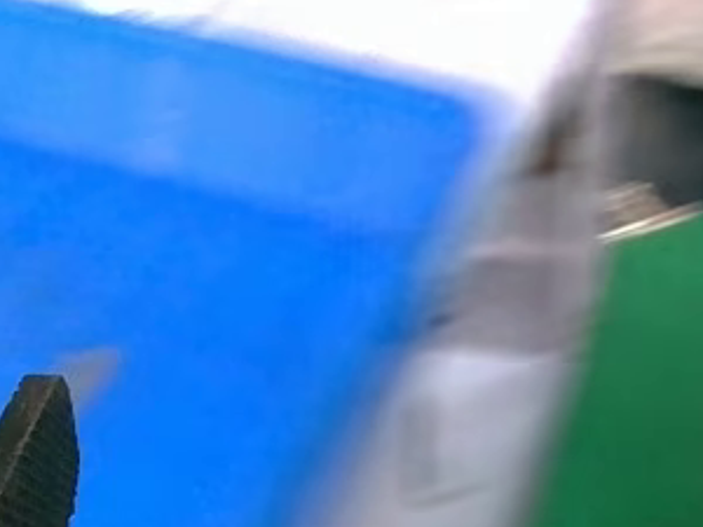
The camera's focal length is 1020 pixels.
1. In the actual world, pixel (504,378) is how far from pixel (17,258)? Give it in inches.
23.5 in or so.
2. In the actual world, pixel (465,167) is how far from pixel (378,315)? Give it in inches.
5.4 in or so.
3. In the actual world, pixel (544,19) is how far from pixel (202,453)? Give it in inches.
15.2 in or so.
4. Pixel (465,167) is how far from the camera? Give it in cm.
The depth is 42.4 cm.
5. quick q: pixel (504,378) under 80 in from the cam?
yes
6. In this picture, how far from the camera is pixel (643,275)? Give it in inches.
It's 33.4 in away.
